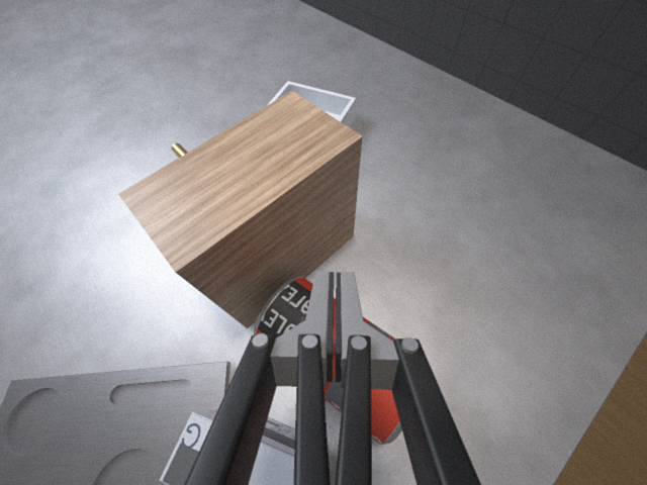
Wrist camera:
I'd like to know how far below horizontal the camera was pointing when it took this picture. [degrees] 61°
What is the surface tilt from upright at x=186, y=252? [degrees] 90°
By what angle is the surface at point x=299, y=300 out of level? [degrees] 17°
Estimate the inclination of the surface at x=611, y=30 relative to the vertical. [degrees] 0°
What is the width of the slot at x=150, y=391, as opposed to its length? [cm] 1.4 cm
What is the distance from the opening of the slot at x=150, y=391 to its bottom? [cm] 0.4 cm
